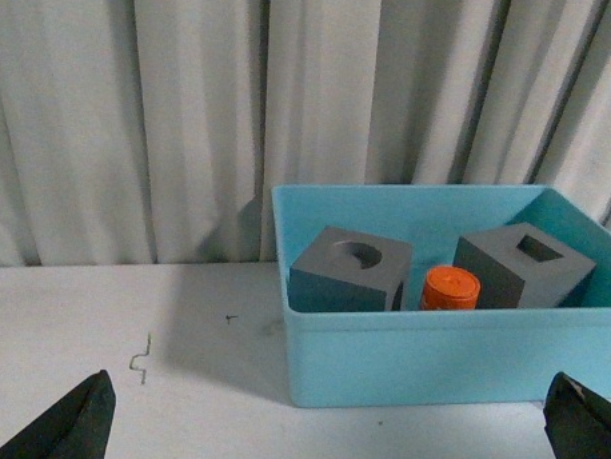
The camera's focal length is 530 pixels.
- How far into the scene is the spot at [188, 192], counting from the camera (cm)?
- 57.0 centimetres
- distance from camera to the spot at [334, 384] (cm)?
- 41.2 centimetres
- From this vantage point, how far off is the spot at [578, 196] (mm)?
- 644 millimetres
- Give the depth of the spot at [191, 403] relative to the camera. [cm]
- 42.7 centimetres
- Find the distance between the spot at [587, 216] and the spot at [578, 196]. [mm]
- 110 millimetres
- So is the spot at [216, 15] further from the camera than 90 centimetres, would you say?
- nope
